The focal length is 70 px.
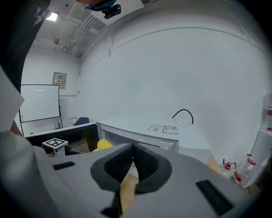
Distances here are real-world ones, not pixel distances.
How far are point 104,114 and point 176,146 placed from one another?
46.10 inches

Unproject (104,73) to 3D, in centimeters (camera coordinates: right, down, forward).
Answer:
(-56.6, -64.1, 103.0)

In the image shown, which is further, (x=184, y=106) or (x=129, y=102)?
(x=129, y=102)

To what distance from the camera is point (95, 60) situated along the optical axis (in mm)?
1179

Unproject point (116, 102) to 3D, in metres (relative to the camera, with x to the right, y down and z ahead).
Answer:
(-0.292, -0.093, 0.941)

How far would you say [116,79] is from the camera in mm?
903

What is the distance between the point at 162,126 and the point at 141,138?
9.9cm

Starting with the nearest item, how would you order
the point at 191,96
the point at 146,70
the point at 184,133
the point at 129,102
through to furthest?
1. the point at 184,133
2. the point at 191,96
3. the point at 146,70
4. the point at 129,102

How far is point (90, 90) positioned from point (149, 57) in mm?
1321

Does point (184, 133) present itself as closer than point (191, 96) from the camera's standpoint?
Yes

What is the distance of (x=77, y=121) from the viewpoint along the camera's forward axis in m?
1.169

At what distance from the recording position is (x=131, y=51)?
754 millimetres

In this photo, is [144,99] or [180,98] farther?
[144,99]

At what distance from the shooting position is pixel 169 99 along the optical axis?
616 mm

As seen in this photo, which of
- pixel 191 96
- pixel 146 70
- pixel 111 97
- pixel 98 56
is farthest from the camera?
pixel 98 56

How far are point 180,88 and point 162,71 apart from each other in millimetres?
253

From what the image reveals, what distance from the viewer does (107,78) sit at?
39.28 inches

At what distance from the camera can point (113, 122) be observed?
294mm

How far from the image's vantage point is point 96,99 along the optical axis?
1.177m

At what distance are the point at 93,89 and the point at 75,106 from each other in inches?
50.66

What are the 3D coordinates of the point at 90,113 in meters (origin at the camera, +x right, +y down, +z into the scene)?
(-1.028, 0.106, 1.339)

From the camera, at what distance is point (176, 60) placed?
52.7cm

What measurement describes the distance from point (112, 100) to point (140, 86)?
50.5cm
